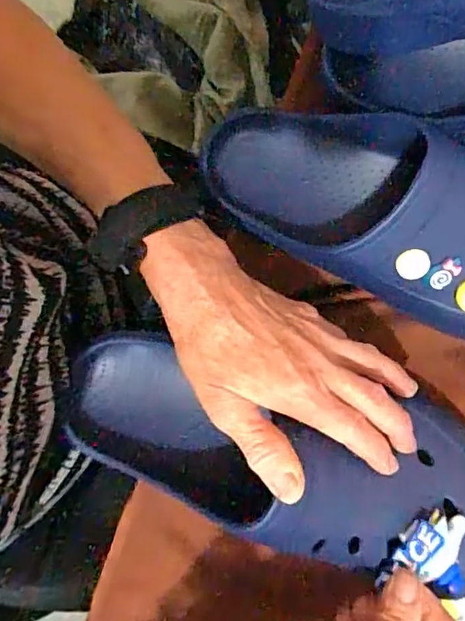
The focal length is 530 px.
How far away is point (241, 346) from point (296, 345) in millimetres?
32

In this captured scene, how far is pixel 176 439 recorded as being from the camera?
0.381 meters

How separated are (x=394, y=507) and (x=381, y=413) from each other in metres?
0.060

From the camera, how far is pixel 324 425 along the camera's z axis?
29.9cm

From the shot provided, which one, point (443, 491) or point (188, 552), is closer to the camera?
point (443, 491)

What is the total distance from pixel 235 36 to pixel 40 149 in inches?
22.86

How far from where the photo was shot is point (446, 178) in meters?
0.302

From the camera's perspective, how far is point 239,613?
0.388 m

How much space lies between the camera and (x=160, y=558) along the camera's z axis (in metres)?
0.403

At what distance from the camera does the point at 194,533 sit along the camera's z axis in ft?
1.318

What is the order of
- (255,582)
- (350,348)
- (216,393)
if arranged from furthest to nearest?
(255,582), (350,348), (216,393)

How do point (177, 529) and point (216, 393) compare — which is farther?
point (177, 529)

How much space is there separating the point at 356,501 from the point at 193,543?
135mm

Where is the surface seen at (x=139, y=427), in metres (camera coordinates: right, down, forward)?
(-0.059, 0.075, 0.384)

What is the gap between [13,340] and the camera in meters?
0.265

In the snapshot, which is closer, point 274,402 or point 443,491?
point 274,402

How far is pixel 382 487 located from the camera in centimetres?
32.4

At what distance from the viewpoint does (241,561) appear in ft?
1.287

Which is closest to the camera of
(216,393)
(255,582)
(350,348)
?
(216,393)

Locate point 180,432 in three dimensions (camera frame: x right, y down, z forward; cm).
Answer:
(-3.2, 7.9, 38.1)

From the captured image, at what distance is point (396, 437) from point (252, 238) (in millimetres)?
161

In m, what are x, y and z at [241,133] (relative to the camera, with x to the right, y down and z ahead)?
(0.008, -0.136, 0.388)

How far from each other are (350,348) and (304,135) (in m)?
0.167
